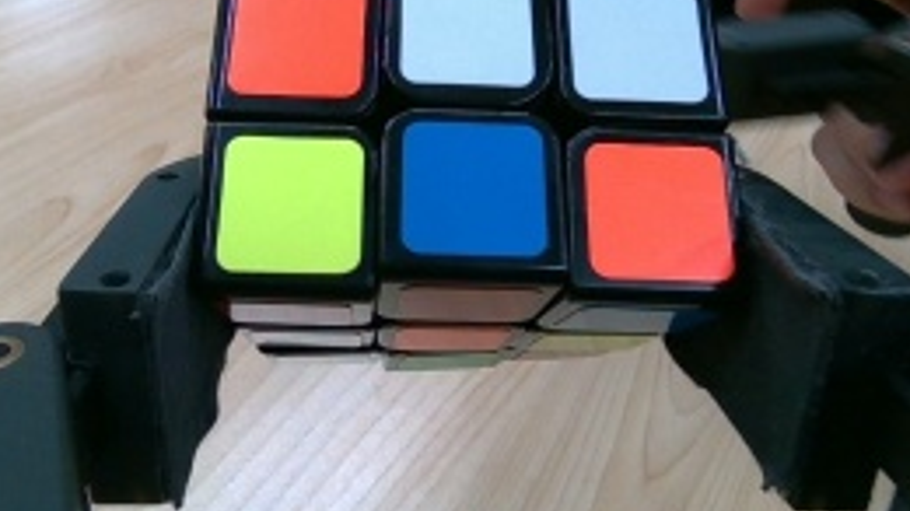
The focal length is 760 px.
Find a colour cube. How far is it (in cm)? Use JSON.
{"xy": [470, 204], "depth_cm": 7.5}
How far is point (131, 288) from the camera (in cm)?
7.1
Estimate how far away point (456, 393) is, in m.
0.24
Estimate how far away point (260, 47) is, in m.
0.08
